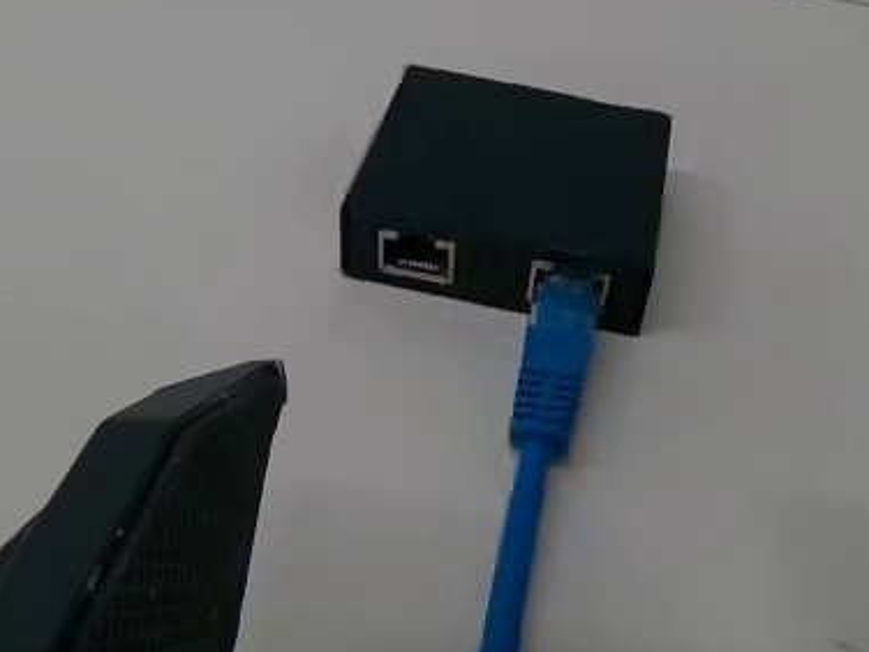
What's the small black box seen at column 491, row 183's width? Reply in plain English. About 5.4 cm.
